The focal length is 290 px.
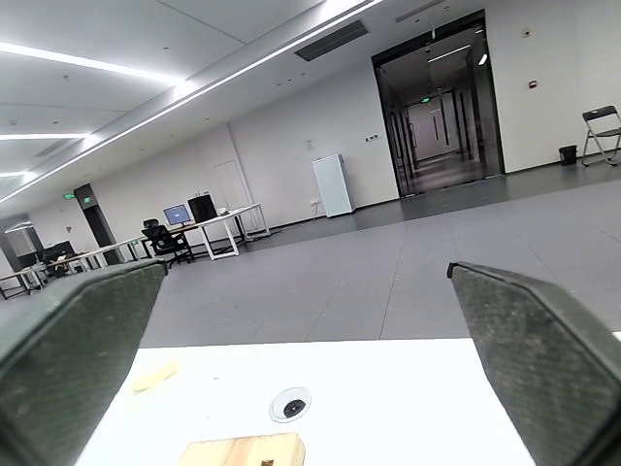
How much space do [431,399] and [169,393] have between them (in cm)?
41.3

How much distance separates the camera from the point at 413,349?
41.5cm

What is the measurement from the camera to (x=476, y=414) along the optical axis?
0.294 meters

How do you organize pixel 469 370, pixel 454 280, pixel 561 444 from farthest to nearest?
pixel 469 370, pixel 454 280, pixel 561 444

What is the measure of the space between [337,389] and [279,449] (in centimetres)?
11.2

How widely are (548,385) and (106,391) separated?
4.24 inches

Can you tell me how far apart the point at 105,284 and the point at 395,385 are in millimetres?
360

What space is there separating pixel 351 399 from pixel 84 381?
341 mm

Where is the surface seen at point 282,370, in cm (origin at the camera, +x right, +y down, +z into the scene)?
(-4.1, 18.8, 45.9)

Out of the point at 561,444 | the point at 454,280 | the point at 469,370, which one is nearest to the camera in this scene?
the point at 561,444

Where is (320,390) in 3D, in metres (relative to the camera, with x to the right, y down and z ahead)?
(0.015, 0.186, 0.390)

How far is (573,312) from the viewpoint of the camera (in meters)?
0.063

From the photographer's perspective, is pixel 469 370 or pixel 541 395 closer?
pixel 541 395

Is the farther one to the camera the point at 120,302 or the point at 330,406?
the point at 330,406

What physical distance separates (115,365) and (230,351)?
0.520 meters

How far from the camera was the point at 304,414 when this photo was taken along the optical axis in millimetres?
360

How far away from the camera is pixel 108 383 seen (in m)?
0.078

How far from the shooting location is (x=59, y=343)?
0.064 m

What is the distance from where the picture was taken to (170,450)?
0.372 metres

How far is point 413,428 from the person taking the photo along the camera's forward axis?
0.299 meters

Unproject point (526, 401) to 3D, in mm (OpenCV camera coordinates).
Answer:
(53, 37, 72)

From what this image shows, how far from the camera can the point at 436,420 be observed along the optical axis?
300mm

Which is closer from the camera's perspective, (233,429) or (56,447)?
(56,447)
